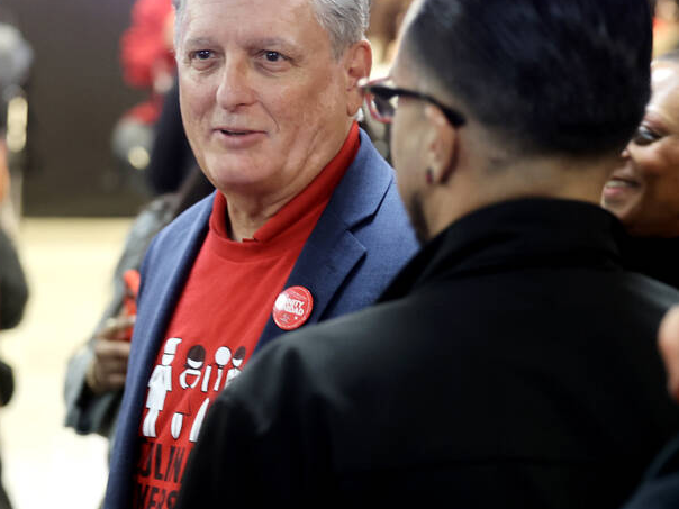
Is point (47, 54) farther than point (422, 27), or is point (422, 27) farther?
point (47, 54)

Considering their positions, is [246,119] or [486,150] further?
[246,119]

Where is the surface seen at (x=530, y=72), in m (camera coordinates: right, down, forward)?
(0.19, -0.18, 1.49)

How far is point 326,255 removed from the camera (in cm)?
219

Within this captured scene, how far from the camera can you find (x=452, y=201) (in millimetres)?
1545

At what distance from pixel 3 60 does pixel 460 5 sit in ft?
28.1

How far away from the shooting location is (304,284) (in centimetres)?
216

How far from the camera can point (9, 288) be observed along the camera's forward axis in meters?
4.41

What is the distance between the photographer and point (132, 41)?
8.77 m

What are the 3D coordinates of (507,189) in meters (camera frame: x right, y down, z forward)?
(0.17, -0.07, 1.53)

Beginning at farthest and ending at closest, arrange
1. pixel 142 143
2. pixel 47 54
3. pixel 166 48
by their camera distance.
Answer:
1. pixel 47 54
2. pixel 142 143
3. pixel 166 48

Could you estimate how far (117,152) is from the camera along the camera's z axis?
1033 centimetres

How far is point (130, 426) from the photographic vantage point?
2236 mm

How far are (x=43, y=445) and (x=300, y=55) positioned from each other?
422 cm

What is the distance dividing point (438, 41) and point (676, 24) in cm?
701

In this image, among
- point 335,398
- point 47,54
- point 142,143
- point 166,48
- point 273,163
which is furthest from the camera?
point 47,54

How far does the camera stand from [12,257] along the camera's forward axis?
4435 mm

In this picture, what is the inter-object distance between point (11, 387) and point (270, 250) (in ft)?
6.59

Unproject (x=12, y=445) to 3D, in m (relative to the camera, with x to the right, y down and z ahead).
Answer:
(-1.38, 0.81, 6.24)

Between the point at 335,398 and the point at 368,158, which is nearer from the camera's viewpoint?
the point at 335,398

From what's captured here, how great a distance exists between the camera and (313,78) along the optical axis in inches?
93.1

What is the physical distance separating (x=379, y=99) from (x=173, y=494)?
0.79 meters

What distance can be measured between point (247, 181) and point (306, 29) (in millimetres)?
261
